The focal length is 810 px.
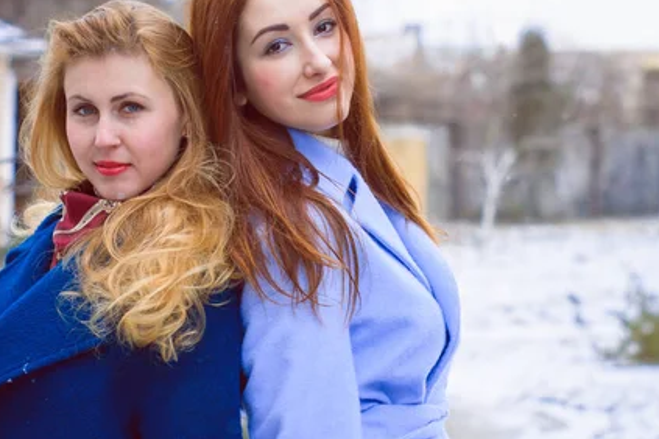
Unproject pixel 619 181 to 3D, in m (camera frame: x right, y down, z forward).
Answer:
(5.70, -0.75, 16.12)

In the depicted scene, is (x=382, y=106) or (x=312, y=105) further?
(x=382, y=106)

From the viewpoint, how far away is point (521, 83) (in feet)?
44.3

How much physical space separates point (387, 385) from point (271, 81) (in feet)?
2.10

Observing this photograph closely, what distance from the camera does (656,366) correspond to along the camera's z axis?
5.86 meters

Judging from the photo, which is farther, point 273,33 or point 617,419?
point 617,419

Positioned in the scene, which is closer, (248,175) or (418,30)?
(248,175)

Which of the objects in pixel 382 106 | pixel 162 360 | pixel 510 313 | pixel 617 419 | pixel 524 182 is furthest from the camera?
pixel 524 182

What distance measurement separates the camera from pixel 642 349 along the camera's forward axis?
19.7 feet

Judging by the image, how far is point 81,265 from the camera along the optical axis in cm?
147

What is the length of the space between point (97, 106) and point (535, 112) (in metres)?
13.3

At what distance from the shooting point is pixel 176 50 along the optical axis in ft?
5.29

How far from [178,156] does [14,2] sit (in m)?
7.89

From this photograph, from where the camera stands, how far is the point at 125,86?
154 cm

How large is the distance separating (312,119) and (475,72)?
1029cm

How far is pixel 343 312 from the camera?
1.45 meters

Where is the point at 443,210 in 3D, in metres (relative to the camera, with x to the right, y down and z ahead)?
(2.06, -0.15, 14.75)

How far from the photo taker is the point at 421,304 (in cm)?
159

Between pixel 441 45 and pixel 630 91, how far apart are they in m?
7.69

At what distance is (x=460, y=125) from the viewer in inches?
533

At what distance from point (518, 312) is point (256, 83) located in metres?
6.57

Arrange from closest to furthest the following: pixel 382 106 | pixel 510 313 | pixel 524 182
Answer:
pixel 510 313 → pixel 382 106 → pixel 524 182

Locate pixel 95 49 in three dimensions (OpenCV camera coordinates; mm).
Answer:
(-447, -326, 1552)
